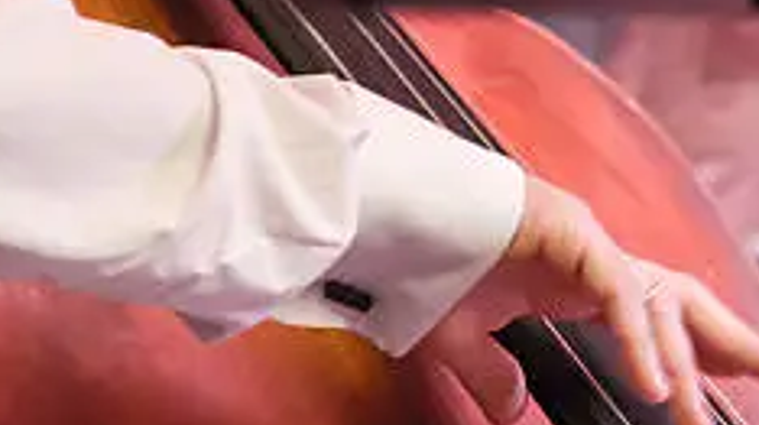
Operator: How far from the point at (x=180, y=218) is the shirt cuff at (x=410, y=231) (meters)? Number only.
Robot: 0.10
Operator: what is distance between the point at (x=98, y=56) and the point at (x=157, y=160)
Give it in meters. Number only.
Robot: 0.04
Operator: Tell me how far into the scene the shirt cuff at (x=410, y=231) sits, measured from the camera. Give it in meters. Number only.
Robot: 1.31
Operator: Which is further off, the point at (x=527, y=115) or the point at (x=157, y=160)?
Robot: point at (x=527, y=115)
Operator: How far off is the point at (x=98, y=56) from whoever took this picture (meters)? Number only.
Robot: 1.24
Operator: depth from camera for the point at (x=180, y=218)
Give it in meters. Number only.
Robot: 1.25
